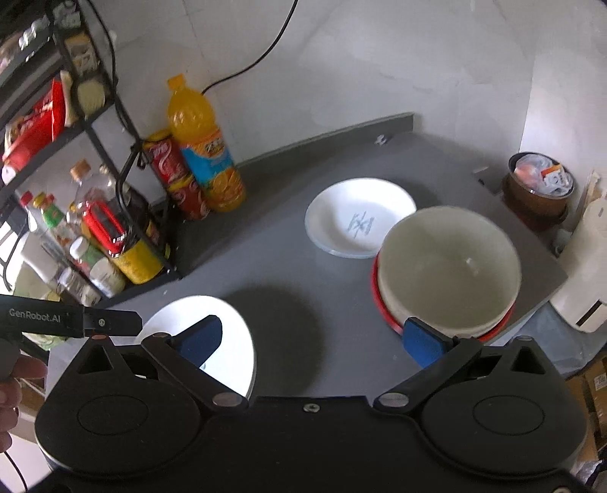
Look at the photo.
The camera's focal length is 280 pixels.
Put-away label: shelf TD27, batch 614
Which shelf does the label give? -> The label gives shelf TD27.
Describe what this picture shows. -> A black gripper with blue pads reaches over a grey counter holding white dishes, stacked bowls, an orange drink bottle, red cans and a black rack of bottles and jars.
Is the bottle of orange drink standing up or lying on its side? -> Standing upright
depth of the nested bowls near <448, 266>
Answer in a sentence. -> The depth is 30.3 centimeters.
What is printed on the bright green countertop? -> The countertop is grey, not green
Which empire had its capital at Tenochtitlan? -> Tenochtitlan was the capital of the Aztec Empire.
